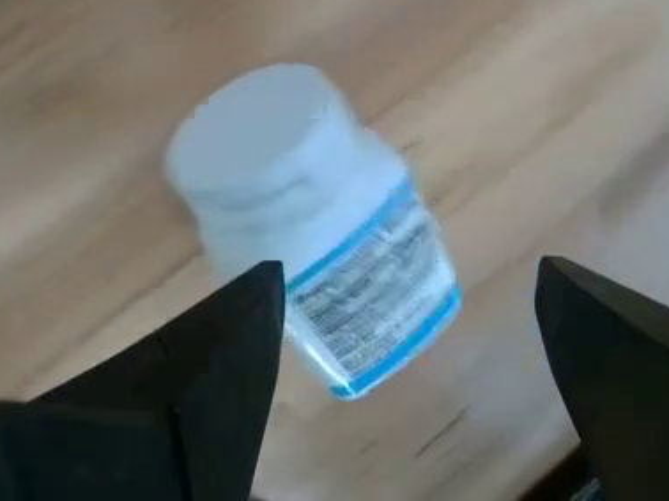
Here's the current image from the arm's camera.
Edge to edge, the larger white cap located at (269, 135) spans 4.4cm.
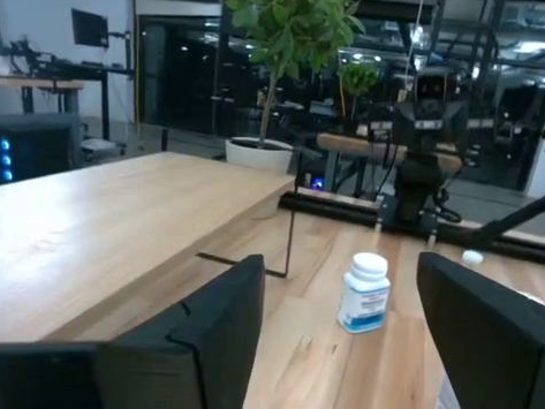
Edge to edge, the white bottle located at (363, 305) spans 5.1cm.
